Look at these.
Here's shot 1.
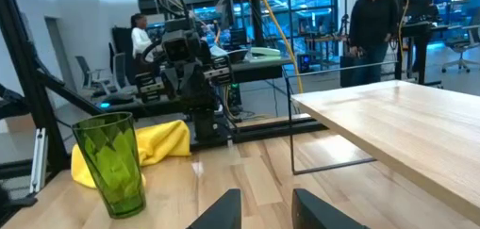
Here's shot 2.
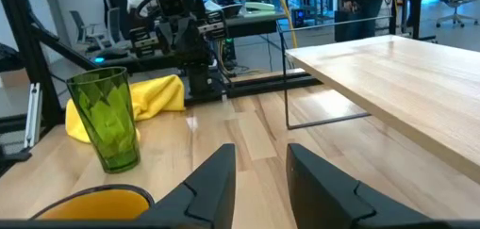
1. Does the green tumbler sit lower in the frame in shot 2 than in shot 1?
no
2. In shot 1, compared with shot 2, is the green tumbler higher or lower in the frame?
lower
